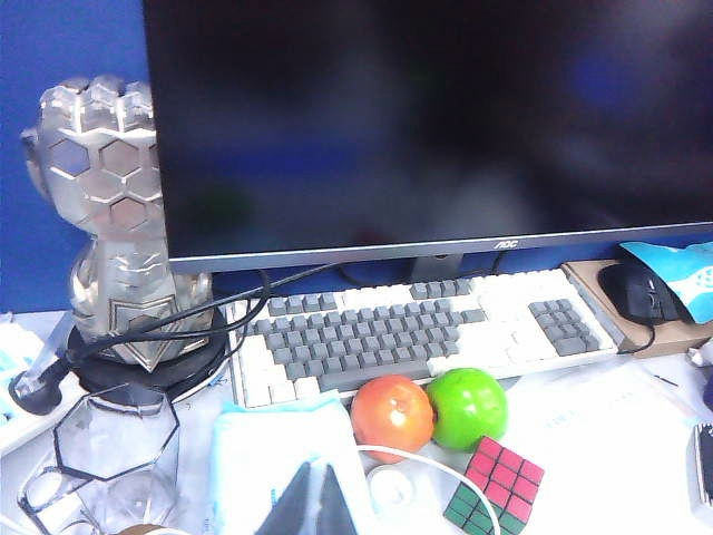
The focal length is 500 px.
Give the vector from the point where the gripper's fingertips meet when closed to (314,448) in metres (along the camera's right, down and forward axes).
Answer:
(-0.034, 0.112, 0.328)

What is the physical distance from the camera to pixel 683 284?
2.182 ft

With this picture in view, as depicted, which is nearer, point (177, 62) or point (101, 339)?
point (177, 62)

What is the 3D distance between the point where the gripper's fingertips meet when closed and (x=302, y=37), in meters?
0.277

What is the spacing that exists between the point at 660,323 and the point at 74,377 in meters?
0.668

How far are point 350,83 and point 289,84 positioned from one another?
0.040 metres

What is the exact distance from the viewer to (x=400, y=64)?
335 mm

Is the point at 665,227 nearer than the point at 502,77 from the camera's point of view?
No

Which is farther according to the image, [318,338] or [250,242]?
[318,338]

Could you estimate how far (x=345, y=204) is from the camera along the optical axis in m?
0.396

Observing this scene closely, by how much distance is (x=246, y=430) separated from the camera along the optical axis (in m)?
0.428

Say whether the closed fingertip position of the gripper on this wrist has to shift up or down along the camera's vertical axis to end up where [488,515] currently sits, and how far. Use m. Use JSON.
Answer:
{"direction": "down", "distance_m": 0.156}

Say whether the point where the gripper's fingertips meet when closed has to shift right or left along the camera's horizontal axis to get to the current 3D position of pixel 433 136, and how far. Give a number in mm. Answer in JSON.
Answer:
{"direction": "right", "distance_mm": 60}

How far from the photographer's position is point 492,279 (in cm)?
63.2

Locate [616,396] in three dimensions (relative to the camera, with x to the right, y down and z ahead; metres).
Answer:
(0.281, 0.143, 0.571)

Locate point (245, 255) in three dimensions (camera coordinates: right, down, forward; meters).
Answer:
(-0.095, -0.010, 0.399)

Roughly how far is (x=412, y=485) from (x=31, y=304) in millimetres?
435

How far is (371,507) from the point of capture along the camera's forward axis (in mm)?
398

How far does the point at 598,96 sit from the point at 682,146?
122 millimetres

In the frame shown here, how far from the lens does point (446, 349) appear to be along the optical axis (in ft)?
1.775

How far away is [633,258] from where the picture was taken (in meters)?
0.729

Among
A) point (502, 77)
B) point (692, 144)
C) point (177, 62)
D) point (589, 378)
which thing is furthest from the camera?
point (589, 378)

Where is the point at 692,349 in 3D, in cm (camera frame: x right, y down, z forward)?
(41.4, 10.2, 64.5)

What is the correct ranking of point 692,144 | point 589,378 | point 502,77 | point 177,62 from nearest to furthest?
point 177,62, point 502,77, point 692,144, point 589,378

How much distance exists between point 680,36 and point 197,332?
1.489 feet

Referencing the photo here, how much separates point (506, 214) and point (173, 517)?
37.8cm

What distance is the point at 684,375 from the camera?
2.029ft
